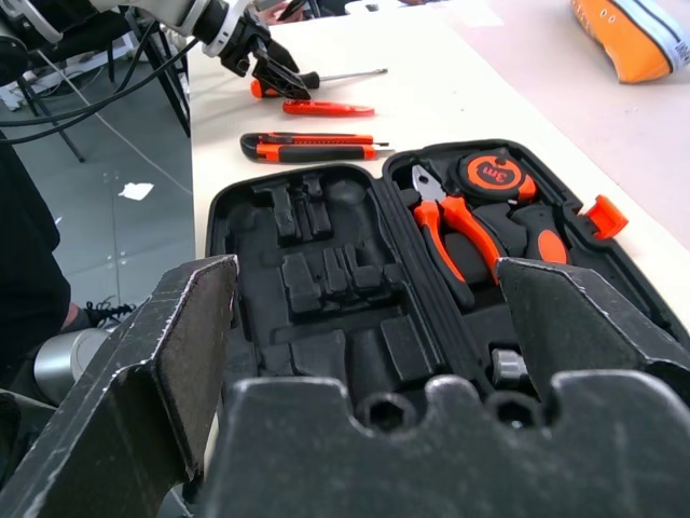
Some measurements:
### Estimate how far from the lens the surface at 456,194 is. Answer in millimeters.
approximately 353 mm

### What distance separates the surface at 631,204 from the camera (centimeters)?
approximately 36.4 cm

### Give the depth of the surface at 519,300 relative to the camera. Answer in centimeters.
approximately 9.3 cm

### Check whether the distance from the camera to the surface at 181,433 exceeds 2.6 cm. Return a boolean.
true

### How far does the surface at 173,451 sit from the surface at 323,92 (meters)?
approximately 0.512 m

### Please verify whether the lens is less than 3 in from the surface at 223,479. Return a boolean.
true

